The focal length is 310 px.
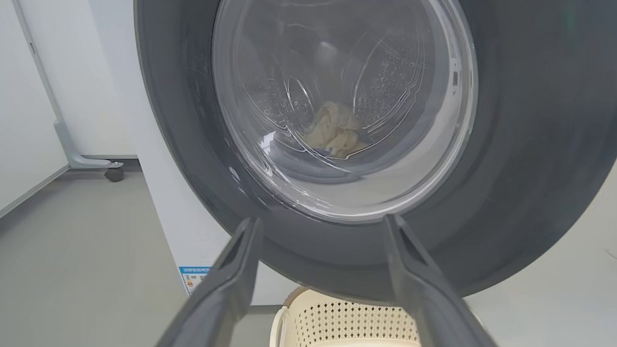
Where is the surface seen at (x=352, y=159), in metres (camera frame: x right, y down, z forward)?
(0.063, -0.019, 0.445)

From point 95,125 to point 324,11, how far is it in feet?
2.973

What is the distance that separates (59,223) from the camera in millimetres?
838

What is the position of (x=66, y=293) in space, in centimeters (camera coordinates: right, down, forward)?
(-50.4, 25.1, 63.8)

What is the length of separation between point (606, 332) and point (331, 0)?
743mm

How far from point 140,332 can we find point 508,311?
2.275 ft

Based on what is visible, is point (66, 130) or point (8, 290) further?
point (66, 130)

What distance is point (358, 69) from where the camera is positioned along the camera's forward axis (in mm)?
399

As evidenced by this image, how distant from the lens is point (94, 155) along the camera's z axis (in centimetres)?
101.0

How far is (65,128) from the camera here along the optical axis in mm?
959

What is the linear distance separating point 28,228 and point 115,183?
250mm

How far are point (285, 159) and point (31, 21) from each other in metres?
0.901

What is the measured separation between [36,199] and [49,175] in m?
0.112

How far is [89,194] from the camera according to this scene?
0.959 metres

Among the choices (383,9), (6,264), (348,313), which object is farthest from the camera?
(6,264)

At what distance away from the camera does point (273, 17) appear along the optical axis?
0.358 m

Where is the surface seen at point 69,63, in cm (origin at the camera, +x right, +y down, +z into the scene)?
(-67.7, -31.2, 85.9)

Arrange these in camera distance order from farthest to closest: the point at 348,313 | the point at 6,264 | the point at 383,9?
the point at 6,264
the point at 348,313
the point at 383,9

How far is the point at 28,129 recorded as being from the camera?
2.756ft

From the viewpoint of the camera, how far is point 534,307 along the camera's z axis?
0.590 m

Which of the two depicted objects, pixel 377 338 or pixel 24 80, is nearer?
pixel 377 338

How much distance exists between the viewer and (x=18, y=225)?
838 millimetres

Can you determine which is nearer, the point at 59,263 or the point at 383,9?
the point at 383,9
